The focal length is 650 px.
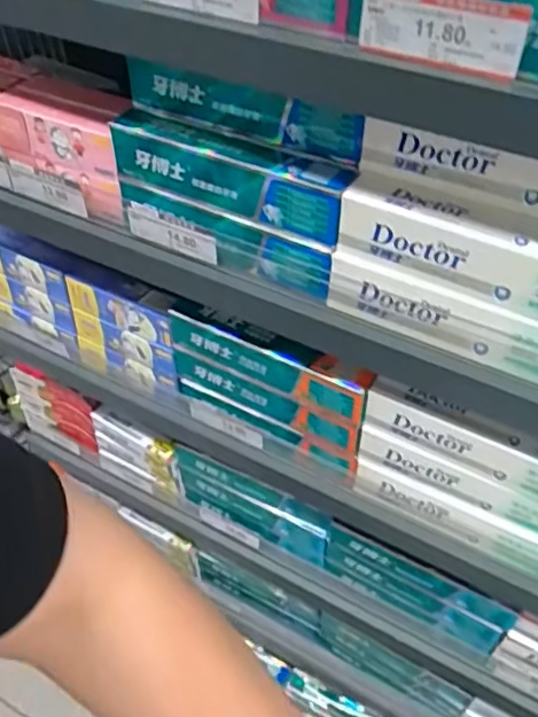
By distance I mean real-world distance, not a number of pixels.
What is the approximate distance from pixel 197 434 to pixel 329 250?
36.0 cm

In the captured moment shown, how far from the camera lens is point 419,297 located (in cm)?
51.3

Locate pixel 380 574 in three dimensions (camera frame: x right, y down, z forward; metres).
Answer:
(0.138, 0.267, 0.815)

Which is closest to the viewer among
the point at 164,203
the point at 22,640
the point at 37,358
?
the point at 22,640

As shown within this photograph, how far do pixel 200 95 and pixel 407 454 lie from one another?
1.280 feet

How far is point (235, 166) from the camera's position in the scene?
1.709ft

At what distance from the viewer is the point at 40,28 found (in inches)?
19.89

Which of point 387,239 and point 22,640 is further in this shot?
point 387,239

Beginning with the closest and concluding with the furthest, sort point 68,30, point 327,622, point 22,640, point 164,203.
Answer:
1. point 22,640
2. point 68,30
3. point 164,203
4. point 327,622

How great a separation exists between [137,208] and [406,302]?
0.876 feet

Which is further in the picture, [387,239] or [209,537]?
[209,537]

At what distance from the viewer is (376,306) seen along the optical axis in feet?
1.765

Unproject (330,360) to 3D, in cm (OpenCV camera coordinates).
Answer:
(6.0, 0.2, 62.1)

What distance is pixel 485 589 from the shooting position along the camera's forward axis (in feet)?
2.354

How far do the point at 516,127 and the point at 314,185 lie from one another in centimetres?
16.3

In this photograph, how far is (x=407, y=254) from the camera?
49.6cm

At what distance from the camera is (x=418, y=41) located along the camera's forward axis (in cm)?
39.0

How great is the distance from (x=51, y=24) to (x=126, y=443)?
23.03 inches

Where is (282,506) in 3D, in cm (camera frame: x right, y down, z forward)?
(1.8, 18.9, 83.8)

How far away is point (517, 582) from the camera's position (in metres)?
0.676

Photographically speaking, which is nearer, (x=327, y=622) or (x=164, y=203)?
(x=164, y=203)

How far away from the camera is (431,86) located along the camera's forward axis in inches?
15.99

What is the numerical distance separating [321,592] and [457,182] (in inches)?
25.10
